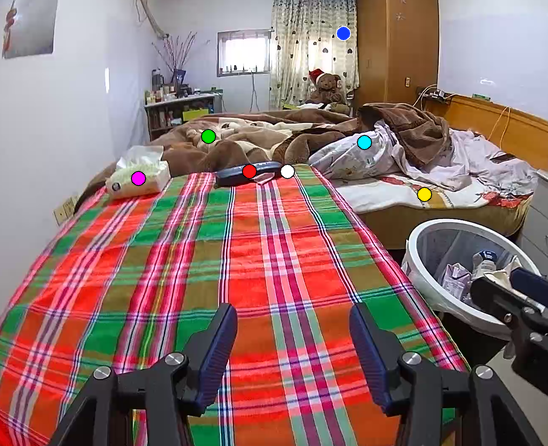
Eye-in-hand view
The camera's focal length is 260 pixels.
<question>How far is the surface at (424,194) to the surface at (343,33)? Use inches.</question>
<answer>It's about 93.2 inches.</answer>
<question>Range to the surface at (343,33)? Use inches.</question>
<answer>Roughly 83.6 inches from the viewpoint.</answer>
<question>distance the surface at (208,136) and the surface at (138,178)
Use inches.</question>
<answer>Roughly 23.9 inches in a straight line.</answer>
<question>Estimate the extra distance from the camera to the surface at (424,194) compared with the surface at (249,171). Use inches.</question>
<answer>My estimate is 8.9 inches.</answer>
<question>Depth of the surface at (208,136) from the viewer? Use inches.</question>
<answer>The depth is 41.1 inches.</answer>
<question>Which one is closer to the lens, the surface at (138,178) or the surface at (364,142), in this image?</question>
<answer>Closer: the surface at (138,178)</answer>
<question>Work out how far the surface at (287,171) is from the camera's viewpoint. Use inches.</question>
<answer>Estimated at 23.1 inches.</answer>
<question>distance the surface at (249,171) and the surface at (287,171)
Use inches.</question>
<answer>approx 3.9 inches</answer>
